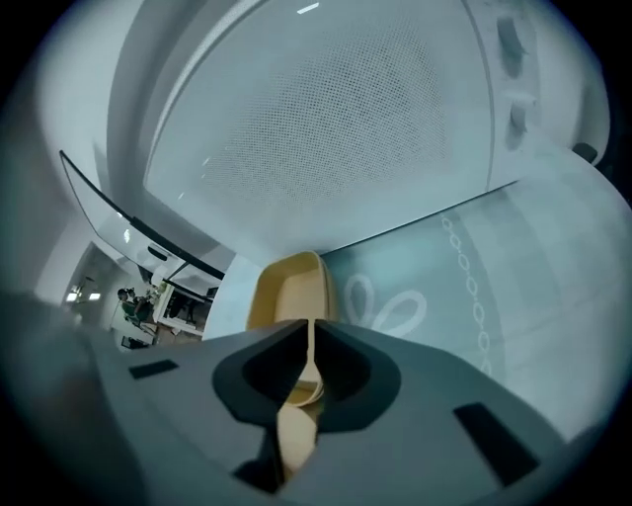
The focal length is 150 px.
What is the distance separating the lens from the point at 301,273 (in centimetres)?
22.1

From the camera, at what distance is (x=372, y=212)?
15.6cm

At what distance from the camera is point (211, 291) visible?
215.4 cm

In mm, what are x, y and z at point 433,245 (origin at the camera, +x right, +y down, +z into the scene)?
(137, -5, 148)

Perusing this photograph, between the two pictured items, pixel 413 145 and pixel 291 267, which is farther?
pixel 291 267

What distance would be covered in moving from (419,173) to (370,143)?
56 mm

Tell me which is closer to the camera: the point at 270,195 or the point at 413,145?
the point at 413,145

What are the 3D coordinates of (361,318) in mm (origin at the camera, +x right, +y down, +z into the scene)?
(52, 77, 156)

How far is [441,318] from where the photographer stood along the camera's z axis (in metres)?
0.11

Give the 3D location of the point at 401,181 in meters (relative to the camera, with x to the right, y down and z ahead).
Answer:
(0.081, -0.065, 0.123)

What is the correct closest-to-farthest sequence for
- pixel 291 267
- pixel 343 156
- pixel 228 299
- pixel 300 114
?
pixel 300 114 < pixel 343 156 < pixel 291 267 < pixel 228 299

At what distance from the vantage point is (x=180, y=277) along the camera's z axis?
6.531 ft

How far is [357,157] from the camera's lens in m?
0.11

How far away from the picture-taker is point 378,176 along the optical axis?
12.2cm

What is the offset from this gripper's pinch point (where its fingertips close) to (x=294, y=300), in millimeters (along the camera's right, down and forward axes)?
(-23, 19, 99)

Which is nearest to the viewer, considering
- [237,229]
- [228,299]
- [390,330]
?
[390,330]

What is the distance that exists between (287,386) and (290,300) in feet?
0.45

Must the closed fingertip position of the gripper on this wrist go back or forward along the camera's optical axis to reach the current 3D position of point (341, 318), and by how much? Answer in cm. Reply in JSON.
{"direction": "forward", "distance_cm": 6.3}

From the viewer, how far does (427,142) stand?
9.1 centimetres

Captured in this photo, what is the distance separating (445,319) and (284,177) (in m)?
0.20

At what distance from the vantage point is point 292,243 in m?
0.20

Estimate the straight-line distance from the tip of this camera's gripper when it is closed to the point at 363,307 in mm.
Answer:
84

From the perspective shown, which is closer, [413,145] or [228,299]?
[413,145]

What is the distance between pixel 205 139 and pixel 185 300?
3419 millimetres

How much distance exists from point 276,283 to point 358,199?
166 mm

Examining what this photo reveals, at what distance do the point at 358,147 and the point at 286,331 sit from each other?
0.14 m

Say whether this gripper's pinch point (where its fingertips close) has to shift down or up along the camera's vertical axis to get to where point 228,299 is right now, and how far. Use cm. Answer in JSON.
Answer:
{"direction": "down", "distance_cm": 7.8}
